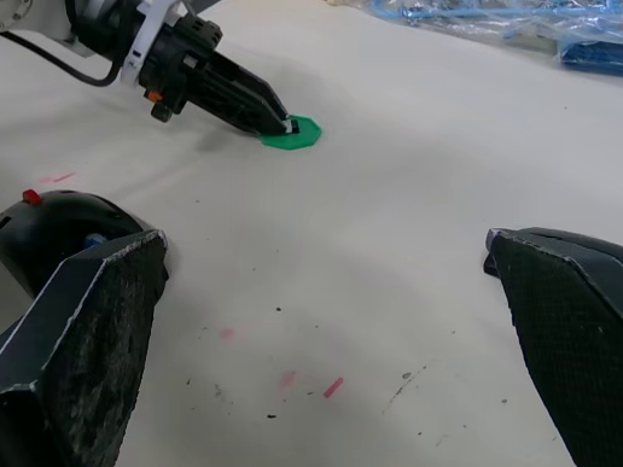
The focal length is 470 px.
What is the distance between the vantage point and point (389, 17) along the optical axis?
2.010 feet

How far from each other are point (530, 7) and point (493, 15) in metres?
0.040

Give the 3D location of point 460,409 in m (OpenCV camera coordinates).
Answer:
(0.058, 0.069, 0.191)

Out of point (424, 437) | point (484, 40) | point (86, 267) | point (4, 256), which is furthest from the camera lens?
point (484, 40)

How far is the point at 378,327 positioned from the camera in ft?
0.720

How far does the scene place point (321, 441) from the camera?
17.8 cm

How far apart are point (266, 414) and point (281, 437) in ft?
0.036

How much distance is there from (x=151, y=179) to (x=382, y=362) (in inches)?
7.40

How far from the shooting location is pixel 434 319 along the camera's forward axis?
225 mm

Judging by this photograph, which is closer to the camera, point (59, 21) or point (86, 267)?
point (86, 267)

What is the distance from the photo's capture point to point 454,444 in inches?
7.06

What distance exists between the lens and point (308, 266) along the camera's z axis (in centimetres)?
24.8

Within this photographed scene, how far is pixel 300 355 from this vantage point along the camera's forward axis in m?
0.206

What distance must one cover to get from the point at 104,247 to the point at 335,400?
0.136m

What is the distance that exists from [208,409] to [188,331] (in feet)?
0.132

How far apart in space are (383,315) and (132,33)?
0.772 ft

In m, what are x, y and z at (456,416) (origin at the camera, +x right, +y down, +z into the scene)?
(0.056, 0.071, 0.188)

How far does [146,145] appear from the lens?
333mm

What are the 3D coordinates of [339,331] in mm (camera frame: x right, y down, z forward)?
(12, 44, 217)

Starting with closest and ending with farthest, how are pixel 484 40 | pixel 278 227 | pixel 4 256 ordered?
pixel 4 256
pixel 278 227
pixel 484 40

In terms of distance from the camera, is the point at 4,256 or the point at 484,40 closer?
the point at 4,256

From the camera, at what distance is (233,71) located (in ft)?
1.045

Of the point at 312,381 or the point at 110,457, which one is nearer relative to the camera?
the point at 110,457
